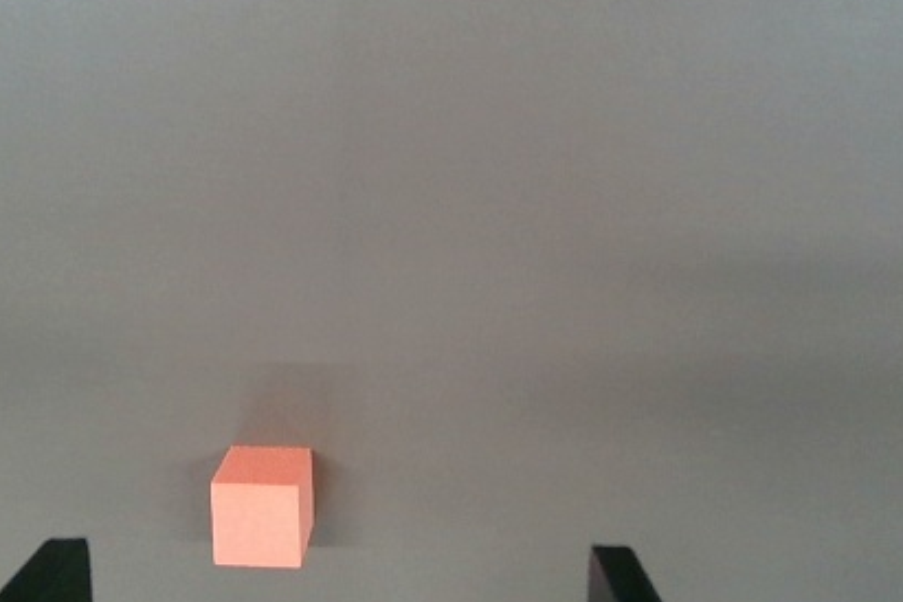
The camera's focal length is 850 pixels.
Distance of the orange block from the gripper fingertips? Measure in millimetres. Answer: 432 mm.
